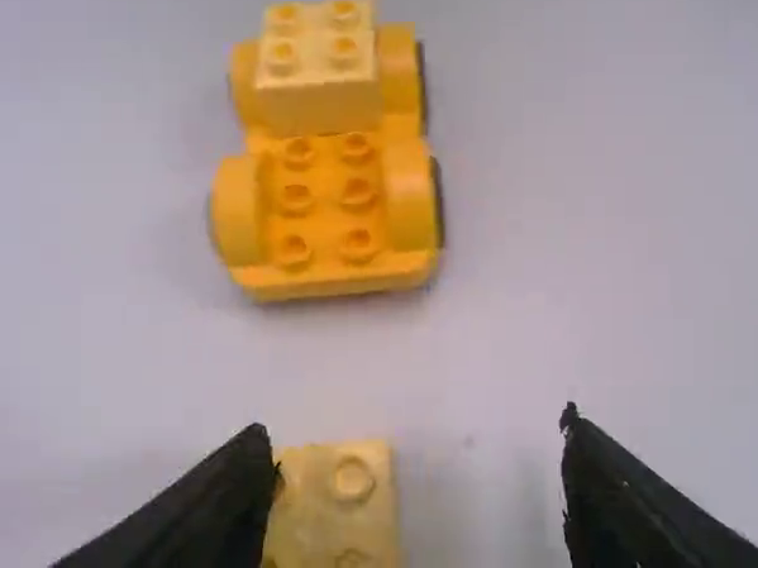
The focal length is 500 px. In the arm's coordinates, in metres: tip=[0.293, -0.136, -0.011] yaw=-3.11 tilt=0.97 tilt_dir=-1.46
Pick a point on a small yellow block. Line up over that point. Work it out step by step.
Small yellow block: pixel (335, 499)
Where the gripper would land: (431, 468)
Error right in the image ≈ -0.018 m
Error up in the image ≈ -0.008 m
Image right, in the arm's axes = (cos(yaw), sin(yaw)) = (cos(-3.11), sin(-3.11)) = (-1.000, -0.032)
Image up, in the arm's axes = (-sin(yaw), cos(yaw)) = (0.032, -1.000)
Move = error right · image right + error up · image up = -0.018 · (-1.000, -0.032) + (-0.008) · (0.032, -1.000) = (0.018, 0.009) m
New position = tip + move = (0.293, -0.136) + (0.018, 0.009) = (0.311, -0.127) m
Distance to move = √(0.018² + 0.009²) = 0.02012 m
Lined up already (within 0.02 m)? 0.02012 ≥ 0.02, so no
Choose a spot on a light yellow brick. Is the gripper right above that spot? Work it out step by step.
Light yellow brick: pixel (318, 81)
Where the gripper would land: (431, 468)
Error right in the image ≈ -0.024 m
Error up in the image ≈ 0.090 m
Image right, in the arm's axes = (cos(yaw), sin(yaw)) = (cos(-3.11), sin(-3.11)) = (-1.000, -0.032)
Image up, in the arm's axes = (-sin(yaw), cos(yaw)) = (0.032, -1.000)
Move = error right · image right + error up · image up = -0.024 · (-1.000, -0.032) + 0.090 · (0.032, -1.000) = (0.027, -0.089) m
New position = tip + move = (0.293, -0.136) + (0.027, -0.089) = (0.320, -0.225) m
Distance to move = √(0.027² + (-0.089)²) = 0.093 m
Lined up (within 0.02 m)? 0.093 ≥ 0.02, so no
